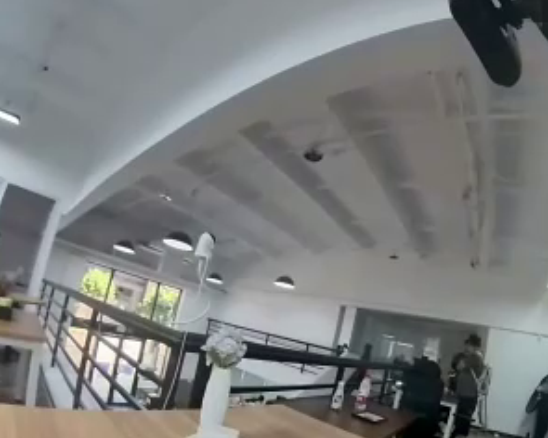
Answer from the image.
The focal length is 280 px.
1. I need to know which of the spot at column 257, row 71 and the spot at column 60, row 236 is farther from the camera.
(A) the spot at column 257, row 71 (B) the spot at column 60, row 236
(B) the spot at column 60, row 236
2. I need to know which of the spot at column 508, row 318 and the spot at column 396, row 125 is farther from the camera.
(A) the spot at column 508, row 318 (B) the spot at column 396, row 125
(A) the spot at column 508, row 318
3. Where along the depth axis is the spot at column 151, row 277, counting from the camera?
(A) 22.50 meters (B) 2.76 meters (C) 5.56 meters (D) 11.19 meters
(C) 5.56 meters
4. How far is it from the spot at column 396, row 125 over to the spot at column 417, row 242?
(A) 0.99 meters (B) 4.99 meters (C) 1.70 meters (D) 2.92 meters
(D) 2.92 meters
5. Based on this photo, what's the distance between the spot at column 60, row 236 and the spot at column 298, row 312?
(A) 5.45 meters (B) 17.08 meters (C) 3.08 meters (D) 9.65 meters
(A) 5.45 meters
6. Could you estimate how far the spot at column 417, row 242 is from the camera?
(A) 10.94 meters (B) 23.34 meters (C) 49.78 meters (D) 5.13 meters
(D) 5.13 meters
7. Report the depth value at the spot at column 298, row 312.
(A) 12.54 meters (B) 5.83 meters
(B) 5.83 meters
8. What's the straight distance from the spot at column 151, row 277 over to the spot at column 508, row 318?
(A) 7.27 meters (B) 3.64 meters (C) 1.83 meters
(A) 7.27 meters
